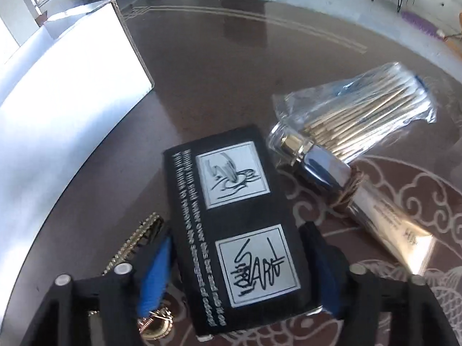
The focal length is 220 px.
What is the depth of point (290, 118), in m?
0.136
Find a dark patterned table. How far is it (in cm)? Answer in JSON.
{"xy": [217, 82], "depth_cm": 17.1}
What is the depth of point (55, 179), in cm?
12.8
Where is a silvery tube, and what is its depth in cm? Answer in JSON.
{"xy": [389, 225], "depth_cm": 9.4}
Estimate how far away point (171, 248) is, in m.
0.090
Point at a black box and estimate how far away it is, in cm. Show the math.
Pixel: (234, 237)
Edges: (173, 245), (293, 216)
Apparent size = √((293 − 173)² + (245 − 216)²) = 123 px
Real size ≈ 5.1 cm
Distance from the camera = focal length × real size / apparent size = 220 × 5.1 / 123 = 9.1 cm
